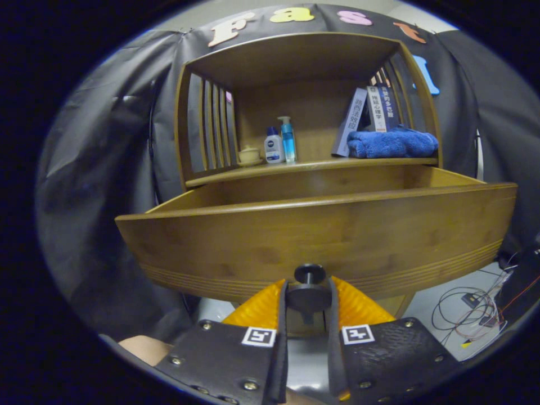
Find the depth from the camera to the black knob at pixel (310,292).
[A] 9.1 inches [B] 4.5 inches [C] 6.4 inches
[B]
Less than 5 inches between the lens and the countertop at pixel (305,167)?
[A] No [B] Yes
[A]
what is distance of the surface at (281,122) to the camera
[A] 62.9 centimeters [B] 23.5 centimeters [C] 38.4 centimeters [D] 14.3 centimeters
[A]
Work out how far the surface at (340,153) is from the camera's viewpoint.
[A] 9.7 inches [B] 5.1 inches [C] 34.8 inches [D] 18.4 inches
[D]
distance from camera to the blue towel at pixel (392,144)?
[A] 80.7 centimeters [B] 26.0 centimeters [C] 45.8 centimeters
[B]
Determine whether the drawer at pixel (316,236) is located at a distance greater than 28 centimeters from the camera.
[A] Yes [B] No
[B]
